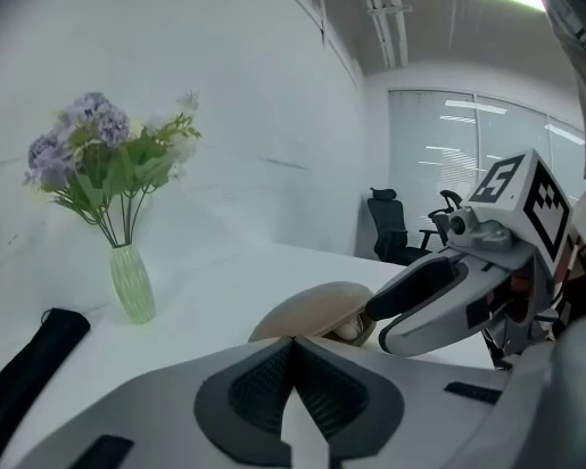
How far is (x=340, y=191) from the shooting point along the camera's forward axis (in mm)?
1299

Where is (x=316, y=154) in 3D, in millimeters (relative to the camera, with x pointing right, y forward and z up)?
(130, 907, 443)

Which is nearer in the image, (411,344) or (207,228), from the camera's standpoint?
(411,344)

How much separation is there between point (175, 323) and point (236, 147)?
0.474m

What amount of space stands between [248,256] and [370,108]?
2294mm

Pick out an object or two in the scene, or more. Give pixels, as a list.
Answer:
- case (313, 310)

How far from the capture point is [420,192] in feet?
5.816

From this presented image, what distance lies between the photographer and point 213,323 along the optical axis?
0.734ft

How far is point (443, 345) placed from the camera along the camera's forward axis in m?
0.078

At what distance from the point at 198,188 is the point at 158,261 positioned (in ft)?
0.645

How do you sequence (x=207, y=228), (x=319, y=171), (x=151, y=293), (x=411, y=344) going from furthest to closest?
(x=319, y=171) → (x=207, y=228) → (x=151, y=293) → (x=411, y=344)

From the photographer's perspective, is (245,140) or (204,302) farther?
(245,140)

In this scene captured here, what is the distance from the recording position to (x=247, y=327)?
0.727 ft

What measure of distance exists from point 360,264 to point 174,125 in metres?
0.481

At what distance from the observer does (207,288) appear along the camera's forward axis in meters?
0.319

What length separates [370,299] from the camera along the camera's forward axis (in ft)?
0.512

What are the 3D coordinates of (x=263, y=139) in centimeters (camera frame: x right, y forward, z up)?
(-10.2, 56.4, 33.4)

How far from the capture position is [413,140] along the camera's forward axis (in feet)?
5.546
